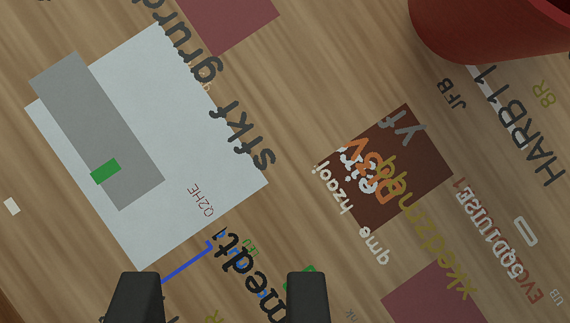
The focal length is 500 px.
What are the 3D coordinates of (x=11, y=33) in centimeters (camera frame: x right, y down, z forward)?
(-10.5, -4.9, 19.3)

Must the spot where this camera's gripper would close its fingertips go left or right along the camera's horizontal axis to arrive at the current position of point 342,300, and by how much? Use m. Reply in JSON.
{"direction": "right", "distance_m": 0.037}

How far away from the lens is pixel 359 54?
203 millimetres

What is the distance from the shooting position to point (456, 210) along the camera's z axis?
0.21m

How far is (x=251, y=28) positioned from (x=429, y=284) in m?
0.12

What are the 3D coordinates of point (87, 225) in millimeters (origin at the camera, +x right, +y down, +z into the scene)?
(-76, 24, 195)

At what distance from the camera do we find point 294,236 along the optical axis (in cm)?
20.1

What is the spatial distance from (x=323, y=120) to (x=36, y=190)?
0.11m

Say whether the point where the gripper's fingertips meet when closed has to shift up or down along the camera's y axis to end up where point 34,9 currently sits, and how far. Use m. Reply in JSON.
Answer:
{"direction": "up", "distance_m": 0.090}

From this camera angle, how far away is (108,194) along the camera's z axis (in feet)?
0.64

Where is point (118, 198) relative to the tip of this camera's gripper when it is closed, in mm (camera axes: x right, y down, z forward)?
(-51, -18, 79)

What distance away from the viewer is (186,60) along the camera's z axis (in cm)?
19.8

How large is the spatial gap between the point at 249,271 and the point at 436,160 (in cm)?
8.8

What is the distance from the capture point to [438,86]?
0.675 feet

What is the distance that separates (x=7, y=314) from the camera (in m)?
0.55

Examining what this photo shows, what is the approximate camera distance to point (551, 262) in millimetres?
209

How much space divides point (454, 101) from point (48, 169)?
16.3cm

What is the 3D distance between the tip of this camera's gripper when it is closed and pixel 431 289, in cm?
11.7

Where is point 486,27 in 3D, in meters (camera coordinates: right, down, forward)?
(0.060, -0.040, 0.150)

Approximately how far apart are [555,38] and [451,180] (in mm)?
84

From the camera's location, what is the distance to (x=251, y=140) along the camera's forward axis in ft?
0.66

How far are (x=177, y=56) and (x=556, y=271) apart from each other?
17.7 cm
